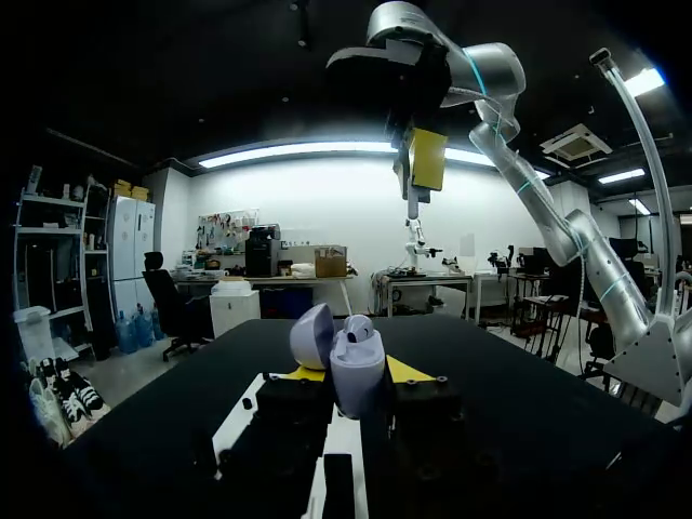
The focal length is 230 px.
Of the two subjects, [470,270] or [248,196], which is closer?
[470,270]

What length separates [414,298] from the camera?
3178 millimetres

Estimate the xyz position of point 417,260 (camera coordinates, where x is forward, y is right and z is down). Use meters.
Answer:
(2.772, 0.692, -0.153)

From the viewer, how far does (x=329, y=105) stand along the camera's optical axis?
2520 mm

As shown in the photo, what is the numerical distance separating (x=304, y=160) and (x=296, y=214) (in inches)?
34.50

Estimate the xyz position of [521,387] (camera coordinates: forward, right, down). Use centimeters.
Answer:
(24.6, 23.8, 17.2)

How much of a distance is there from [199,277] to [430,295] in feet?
10.583

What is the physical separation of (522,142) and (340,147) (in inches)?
123.14

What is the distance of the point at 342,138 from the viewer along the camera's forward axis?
254.9 centimetres

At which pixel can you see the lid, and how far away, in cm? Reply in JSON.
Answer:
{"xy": [310, 336], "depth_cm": 9.6}

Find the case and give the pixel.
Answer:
[358,376]

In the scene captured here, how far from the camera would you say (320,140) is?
8.330 feet

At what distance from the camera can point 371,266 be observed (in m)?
3.123

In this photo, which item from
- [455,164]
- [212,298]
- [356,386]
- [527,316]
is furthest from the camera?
[455,164]

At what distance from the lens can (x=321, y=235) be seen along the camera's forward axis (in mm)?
3082

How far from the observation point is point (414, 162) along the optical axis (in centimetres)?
12.8

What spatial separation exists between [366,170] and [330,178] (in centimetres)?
53.9

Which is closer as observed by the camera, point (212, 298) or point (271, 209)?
point (212, 298)

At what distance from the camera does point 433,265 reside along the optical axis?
277.2 cm
